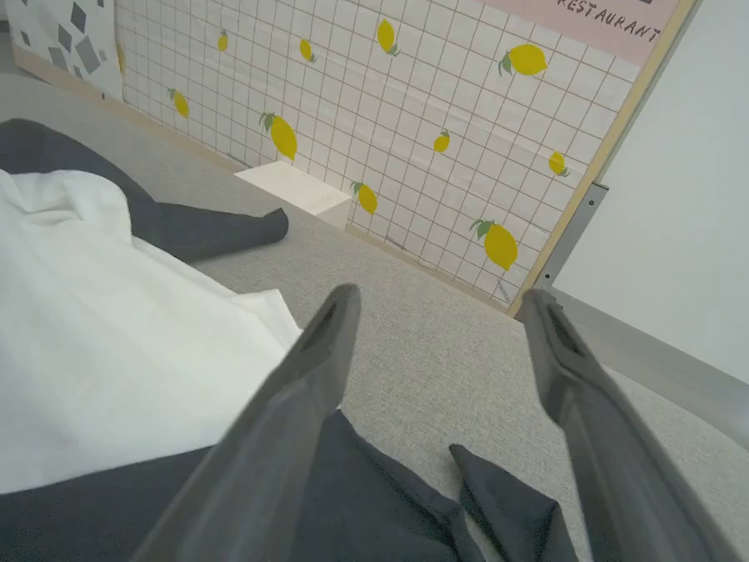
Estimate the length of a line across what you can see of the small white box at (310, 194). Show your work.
Actual size ~ 25.1 cm
Endpoints: (256, 167), (348, 213)
Size in the image = sqrt((348 - 256)**2 + (213 - 167)**2) = 103 px
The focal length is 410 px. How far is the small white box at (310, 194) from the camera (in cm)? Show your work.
Depth = focal length * actual size / size in the image = 410 * 25.1 / 103 = 99.9 cm
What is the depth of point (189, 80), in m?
1.085
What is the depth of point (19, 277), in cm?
21.9
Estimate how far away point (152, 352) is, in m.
0.223
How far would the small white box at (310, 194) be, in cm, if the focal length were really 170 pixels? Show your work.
Depth = focal length * actual size / size in the image = 170 * 25.1 / 103 = 41.4 cm
